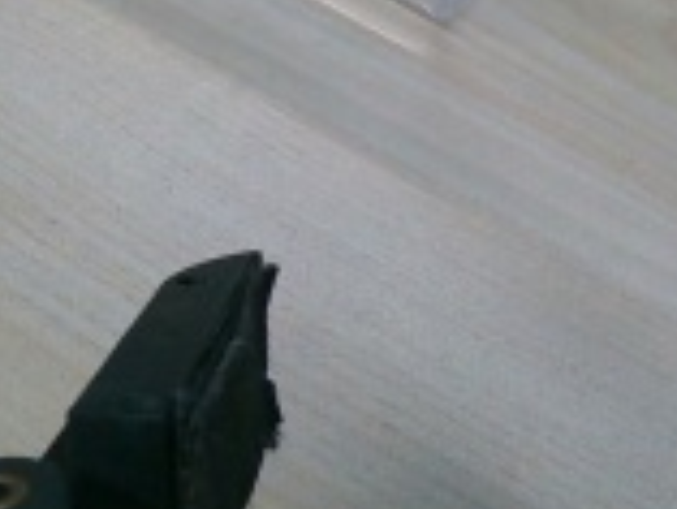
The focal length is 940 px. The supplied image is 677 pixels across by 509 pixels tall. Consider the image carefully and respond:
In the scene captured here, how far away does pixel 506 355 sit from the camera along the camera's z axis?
5.64 inches

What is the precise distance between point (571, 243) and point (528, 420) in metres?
0.03

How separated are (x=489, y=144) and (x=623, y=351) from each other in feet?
0.14

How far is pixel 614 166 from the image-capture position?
0.528ft

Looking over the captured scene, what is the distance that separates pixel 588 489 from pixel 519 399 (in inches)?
0.65

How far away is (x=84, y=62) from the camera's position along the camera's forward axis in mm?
169

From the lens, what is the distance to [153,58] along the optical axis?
0.557 feet

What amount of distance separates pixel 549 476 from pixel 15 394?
78mm

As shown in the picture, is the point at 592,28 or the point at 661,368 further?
the point at 592,28

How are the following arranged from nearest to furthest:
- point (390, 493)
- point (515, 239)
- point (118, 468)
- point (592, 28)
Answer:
1. point (118, 468)
2. point (390, 493)
3. point (515, 239)
4. point (592, 28)

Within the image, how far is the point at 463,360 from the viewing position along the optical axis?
143 millimetres

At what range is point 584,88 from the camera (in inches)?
6.64

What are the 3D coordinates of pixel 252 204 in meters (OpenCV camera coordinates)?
(-0.014, -0.008, 0.155)

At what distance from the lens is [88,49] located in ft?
0.56

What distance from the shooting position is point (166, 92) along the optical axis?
0.17 m

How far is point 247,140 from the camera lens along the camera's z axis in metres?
0.16

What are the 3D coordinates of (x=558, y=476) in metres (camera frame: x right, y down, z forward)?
(0.032, 0.032, 0.134)

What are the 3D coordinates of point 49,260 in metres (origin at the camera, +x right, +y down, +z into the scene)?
(-0.044, 0.001, 0.150)

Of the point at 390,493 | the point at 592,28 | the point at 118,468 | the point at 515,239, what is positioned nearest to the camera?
the point at 118,468

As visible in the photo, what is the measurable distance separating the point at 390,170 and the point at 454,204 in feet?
0.04

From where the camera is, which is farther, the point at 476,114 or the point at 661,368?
the point at 476,114

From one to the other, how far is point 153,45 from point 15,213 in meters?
0.04

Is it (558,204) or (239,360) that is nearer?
(239,360)
